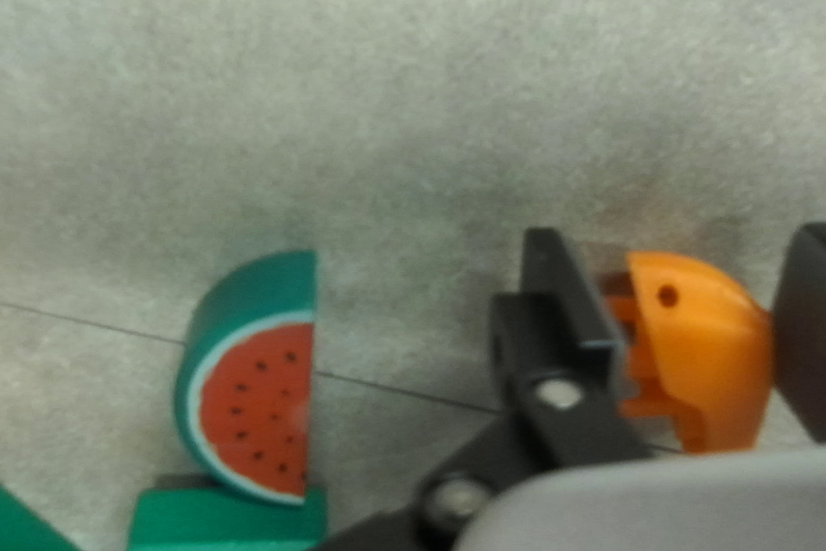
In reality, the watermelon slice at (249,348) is 1in wide.
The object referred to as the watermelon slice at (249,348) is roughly 2in long.
